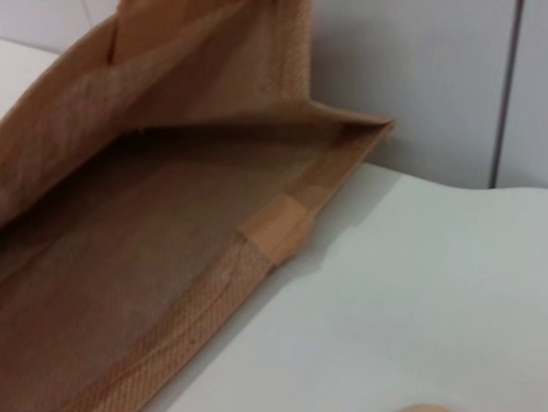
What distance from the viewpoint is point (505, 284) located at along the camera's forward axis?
0.287 metres

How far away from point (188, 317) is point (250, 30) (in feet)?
0.524

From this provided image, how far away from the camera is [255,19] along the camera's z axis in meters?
0.309

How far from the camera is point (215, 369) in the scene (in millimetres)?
272

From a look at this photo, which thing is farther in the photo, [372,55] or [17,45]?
[17,45]

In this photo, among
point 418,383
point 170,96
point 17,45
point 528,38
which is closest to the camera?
point 418,383

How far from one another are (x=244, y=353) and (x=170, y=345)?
0.038 meters

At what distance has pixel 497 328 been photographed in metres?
0.268

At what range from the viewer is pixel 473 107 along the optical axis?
13.53 inches

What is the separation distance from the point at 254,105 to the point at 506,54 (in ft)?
0.479

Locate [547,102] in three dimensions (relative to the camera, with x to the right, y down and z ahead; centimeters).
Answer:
(15.4, -5.8, 31.4)

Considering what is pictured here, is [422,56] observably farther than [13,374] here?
Yes

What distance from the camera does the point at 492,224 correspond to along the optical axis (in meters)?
0.324

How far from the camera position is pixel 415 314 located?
0.280 meters

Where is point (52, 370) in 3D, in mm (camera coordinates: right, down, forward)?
(-109, 81, 280)

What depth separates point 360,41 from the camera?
371mm

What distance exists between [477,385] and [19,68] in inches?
21.55

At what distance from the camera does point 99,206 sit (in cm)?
37.5

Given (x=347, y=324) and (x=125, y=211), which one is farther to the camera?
(x=125, y=211)

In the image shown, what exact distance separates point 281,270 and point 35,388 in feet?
0.447

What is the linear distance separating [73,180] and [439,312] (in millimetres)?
268

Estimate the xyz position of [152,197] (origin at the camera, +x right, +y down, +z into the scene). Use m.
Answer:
(-0.080, -0.006, 0.370)

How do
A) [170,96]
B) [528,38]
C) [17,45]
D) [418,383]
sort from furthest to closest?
[17,45], [170,96], [528,38], [418,383]
